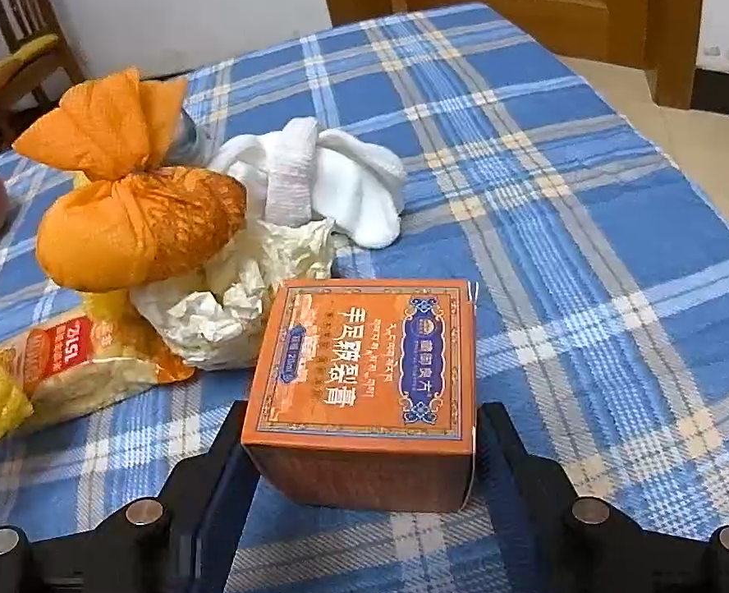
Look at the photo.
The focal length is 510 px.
* **point (696, 57) camera depth:** 97.4 cm
* **closer to camera (point (163, 224) vs point (536, 23)):** point (163, 224)
* **estimated depth of point (373, 525):** 12.5 cm
* **depth order point (248, 413) vs point (364, 197) - farther:** point (364, 197)
* **point (483, 171) z distance from camera:** 20.8 cm
* **distance point (536, 23) to point (483, 171):** 141.4 cm
* **distance between point (373, 525) and point (248, 413):** 5.1 cm
